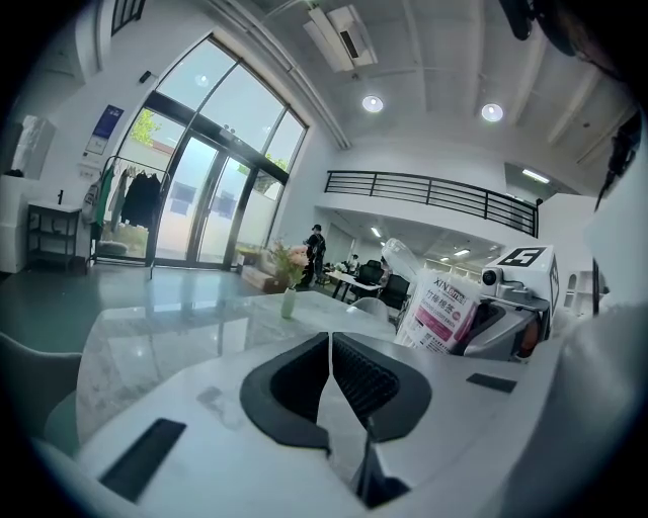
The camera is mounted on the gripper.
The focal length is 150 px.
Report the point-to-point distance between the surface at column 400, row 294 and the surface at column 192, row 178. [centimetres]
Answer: 448
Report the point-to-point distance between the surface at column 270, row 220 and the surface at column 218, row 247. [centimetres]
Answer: 146
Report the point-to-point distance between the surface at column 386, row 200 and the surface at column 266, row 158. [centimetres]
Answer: 304
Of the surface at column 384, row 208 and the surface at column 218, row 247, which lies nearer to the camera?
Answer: surface at column 218, row 247
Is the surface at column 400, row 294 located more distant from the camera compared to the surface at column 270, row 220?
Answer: no
